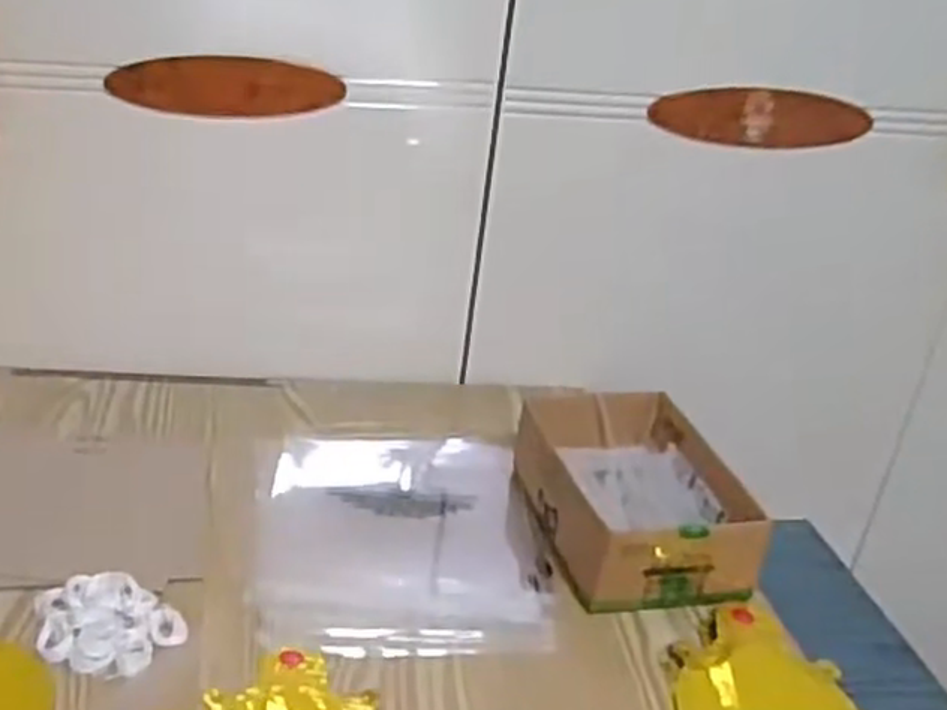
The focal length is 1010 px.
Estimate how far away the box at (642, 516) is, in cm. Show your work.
Opposite edges: (529, 508), (764, 509)
Actual size ≈ 17.5 cm
Size in the image = √((764 − 529)² + (509 − 508)²) = 235 px
Depth = focal length × actual size / size in the image = 1010 × 17.5 / 235 = 75.2 cm
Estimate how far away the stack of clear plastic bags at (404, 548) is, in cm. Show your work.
Opposite edges: (252, 569), (552, 569)
Actual size ≈ 22.7 cm
Size in the image = 552 − 252 = 300 px
Depth = focal length × actual size / size in the image = 1010 × 22.7 / 300 = 76.4 cm
